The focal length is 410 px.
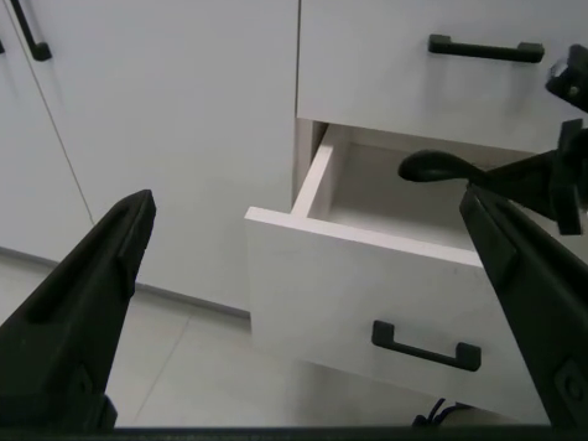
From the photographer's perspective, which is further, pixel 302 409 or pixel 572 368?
pixel 302 409

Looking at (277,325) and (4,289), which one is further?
(4,289)

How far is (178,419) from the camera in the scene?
2.369ft

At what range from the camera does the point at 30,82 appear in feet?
1.867

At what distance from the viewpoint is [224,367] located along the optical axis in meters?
0.781

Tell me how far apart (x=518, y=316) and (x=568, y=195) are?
27.3cm

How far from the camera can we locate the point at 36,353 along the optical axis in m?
0.070

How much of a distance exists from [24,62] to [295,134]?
0.390m

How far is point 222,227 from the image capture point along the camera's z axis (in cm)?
64.2

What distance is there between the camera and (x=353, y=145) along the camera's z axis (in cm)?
73.0

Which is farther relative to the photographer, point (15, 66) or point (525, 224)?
point (15, 66)

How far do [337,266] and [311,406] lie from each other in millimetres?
470

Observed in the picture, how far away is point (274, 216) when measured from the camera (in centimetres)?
36.6

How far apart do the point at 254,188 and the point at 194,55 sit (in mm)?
190

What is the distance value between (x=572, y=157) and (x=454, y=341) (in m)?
0.191

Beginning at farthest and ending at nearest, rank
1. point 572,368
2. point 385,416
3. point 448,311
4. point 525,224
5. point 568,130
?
point 385,416
point 448,311
point 568,130
point 525,224
point 572,368

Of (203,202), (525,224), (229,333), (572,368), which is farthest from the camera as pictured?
(229,333)

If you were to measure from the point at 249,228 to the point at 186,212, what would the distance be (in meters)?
0.302

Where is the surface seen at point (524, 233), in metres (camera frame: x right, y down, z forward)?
(0.060, 0.003, 0.108)

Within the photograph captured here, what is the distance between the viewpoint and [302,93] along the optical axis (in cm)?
47.6

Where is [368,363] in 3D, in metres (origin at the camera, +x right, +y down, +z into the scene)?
(0.083, 0.161, 0.457)

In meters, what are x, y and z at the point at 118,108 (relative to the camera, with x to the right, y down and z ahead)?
(-0.243, -0.154, 0.556)

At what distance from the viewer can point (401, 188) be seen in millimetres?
672
